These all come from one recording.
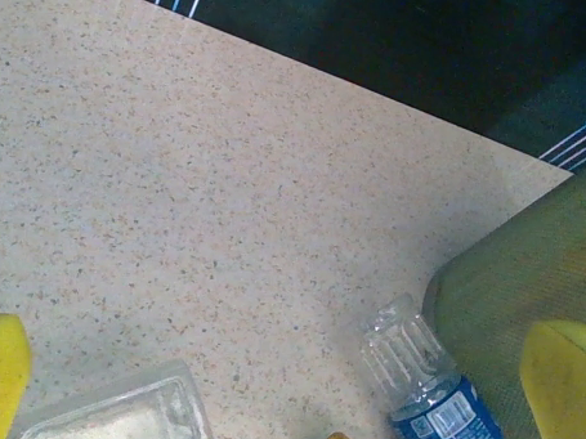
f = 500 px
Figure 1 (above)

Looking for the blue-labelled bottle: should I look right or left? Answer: right
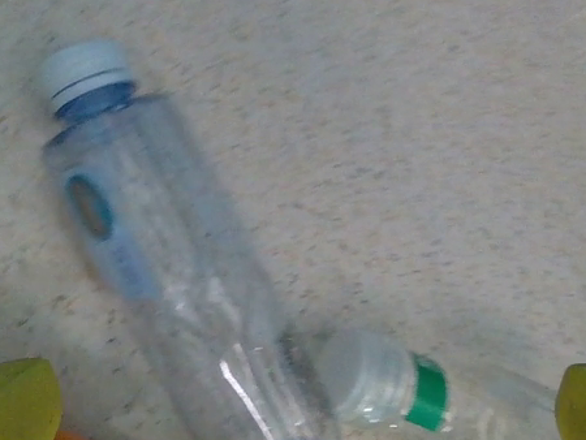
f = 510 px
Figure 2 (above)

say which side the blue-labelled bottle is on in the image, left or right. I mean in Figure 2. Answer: left
